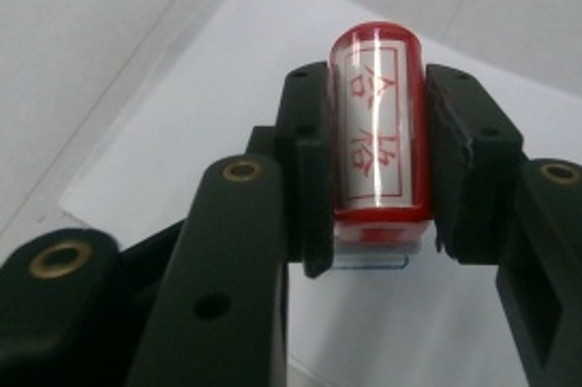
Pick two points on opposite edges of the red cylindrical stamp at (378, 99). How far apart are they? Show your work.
Actual span ≈ 5.2 cm
Edges: (376, 22), (384, 242)
Span in pixels = sqrt((384 - 376)^2 + (242 - 22)^2) = 220 px
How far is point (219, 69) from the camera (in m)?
0.154
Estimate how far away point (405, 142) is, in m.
0.104
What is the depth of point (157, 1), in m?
0.165
